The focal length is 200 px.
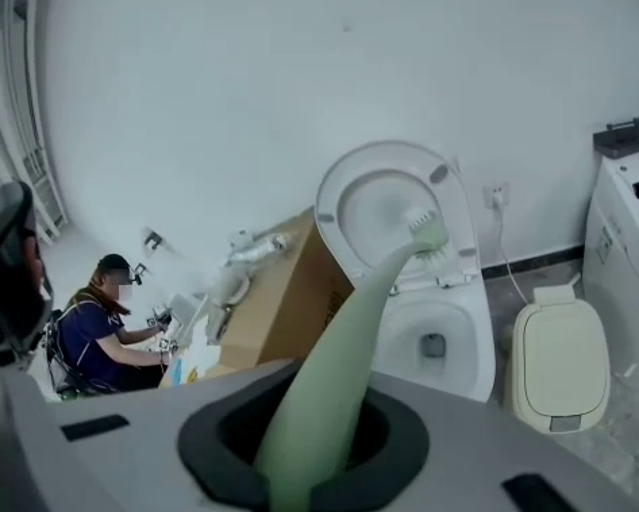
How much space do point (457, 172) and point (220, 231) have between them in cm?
106.3

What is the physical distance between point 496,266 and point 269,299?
0.932 meters

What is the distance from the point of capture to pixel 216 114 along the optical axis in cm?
57.6

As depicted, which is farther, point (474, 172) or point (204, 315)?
point (204, 315)

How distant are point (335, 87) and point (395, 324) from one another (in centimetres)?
72.9

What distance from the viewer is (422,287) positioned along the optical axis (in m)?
0.567

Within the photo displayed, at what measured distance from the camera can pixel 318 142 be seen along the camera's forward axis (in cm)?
58.7

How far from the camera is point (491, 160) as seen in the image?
46.4cm

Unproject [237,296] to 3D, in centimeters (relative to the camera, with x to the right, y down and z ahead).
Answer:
(-28.9, 14.1, 67.6)

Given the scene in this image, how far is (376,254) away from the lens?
54.0cm

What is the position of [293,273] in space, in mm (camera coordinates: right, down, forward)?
(-74, 50, 583)

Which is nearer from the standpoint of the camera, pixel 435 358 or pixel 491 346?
pixel 491 346

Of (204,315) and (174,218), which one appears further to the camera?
(174,218)

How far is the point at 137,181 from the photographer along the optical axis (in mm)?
916

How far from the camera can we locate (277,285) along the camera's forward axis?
0.586m

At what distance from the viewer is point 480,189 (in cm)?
53.9

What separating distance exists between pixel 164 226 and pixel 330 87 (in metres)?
1.315

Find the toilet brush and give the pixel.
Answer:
(354, 323)
